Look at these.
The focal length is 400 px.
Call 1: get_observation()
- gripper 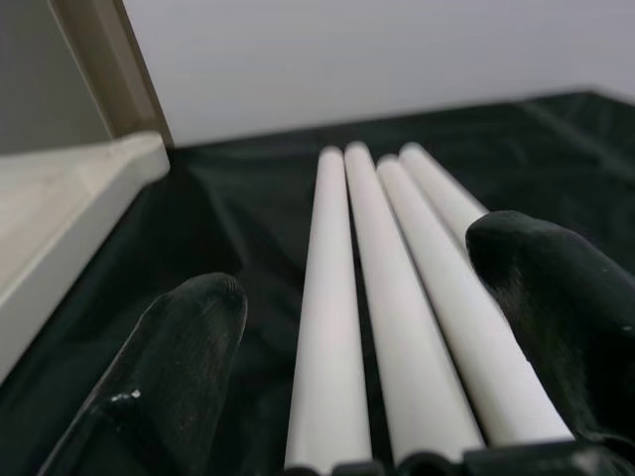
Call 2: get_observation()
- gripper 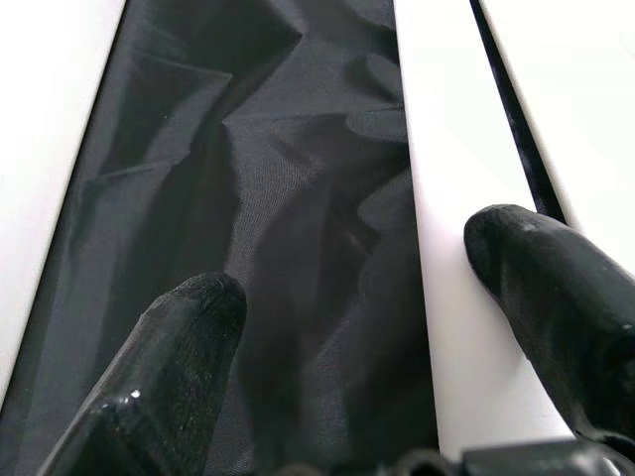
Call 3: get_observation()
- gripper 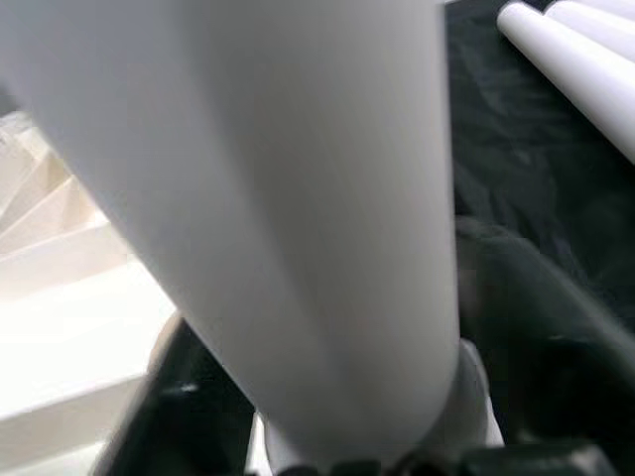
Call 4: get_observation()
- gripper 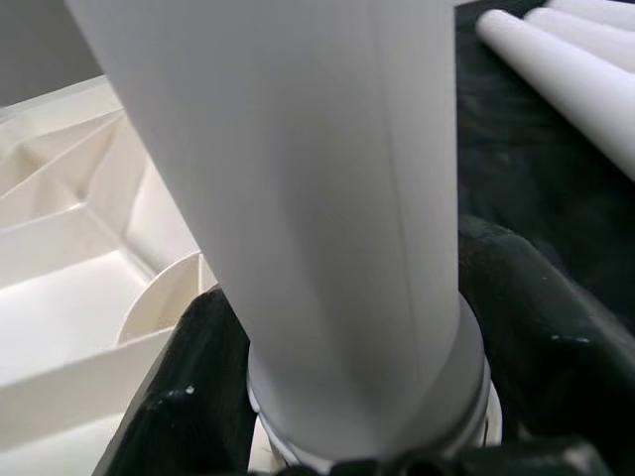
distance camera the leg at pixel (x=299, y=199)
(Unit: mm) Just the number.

48

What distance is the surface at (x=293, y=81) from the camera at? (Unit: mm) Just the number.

41

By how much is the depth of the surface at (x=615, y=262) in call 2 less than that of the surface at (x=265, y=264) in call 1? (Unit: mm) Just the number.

229

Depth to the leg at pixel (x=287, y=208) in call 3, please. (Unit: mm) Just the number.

47

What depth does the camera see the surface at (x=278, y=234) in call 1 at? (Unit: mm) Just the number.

326

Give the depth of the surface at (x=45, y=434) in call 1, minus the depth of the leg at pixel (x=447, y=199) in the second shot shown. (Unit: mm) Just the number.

87

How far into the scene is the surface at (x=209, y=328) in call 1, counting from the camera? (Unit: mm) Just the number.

76

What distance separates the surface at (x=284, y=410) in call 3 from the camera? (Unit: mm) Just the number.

61

